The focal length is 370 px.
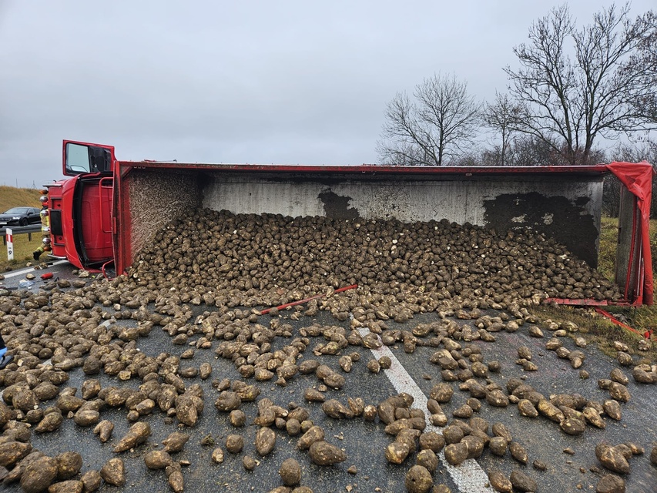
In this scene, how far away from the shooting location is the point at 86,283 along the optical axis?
5.55 metres

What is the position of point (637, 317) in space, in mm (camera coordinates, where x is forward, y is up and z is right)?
(4812, -937, 4064)

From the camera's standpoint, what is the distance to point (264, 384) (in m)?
2.81

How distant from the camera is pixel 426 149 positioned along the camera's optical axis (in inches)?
939

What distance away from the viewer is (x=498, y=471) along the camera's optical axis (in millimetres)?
1959

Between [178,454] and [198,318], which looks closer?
[178,454]

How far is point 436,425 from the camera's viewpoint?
2.36m

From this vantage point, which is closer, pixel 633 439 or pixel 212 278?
pixel 633 439

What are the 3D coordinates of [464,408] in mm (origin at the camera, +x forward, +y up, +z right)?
(2445, -1084, 911)

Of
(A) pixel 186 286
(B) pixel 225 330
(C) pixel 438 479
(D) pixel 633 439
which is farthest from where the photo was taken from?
(A) pixel 186 286

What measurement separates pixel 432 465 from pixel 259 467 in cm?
94

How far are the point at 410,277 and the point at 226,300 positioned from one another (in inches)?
97.1

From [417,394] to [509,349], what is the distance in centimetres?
134

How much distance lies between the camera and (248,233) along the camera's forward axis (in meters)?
5.69

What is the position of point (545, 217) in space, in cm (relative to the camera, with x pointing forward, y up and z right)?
(558, 44, 331)

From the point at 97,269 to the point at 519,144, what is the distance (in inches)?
1014

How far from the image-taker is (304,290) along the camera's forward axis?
484 cm

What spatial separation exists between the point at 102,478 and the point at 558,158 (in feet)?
59.0

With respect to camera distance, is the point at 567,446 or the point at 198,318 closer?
the point at 567,446

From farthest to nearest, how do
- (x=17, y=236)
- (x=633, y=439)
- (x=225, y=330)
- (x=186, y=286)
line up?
(x=17, y=236) > (x=186, y=286) > (x=225, y=330) > (x=633, y=439)

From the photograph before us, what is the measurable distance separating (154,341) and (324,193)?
348 centimetres

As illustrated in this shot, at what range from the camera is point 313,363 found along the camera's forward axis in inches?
118

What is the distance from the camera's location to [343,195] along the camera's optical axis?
19.8 ft
